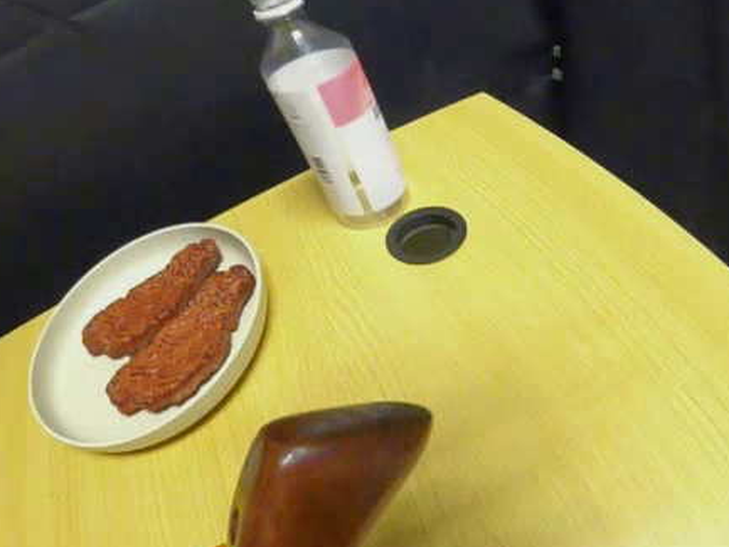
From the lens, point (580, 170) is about 363 millimetres away.
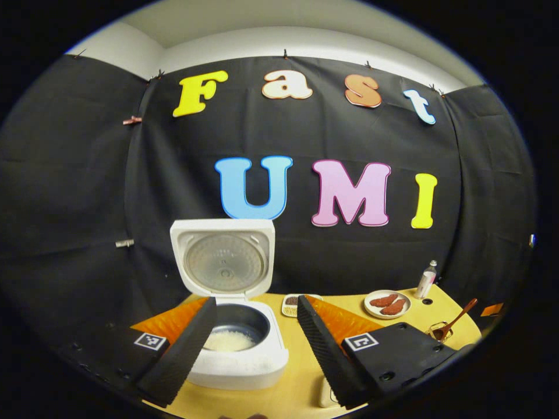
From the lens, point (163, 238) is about 748 millimetres away.
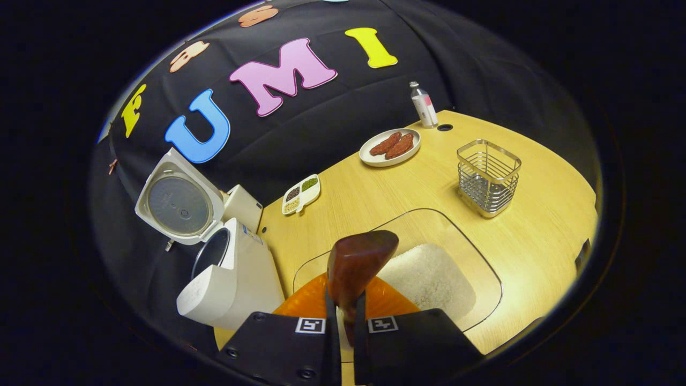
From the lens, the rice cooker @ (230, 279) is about 177 millimetres away.
